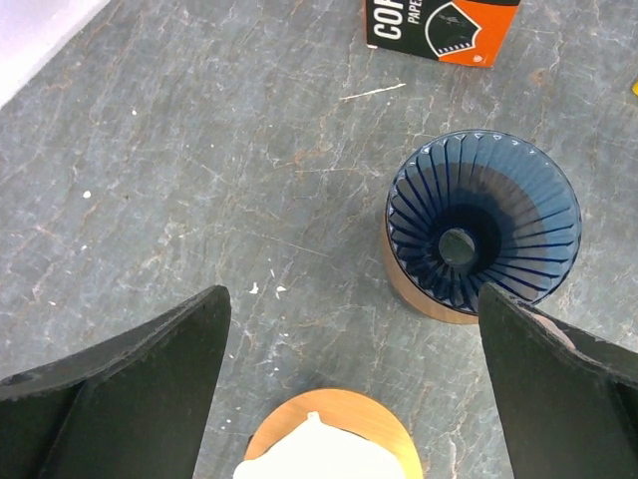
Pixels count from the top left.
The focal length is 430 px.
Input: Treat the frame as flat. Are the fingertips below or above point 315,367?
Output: above
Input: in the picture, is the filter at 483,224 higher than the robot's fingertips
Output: yes
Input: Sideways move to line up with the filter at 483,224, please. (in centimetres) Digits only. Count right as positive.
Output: 8.1
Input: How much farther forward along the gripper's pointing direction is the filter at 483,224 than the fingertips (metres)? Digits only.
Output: 0.097
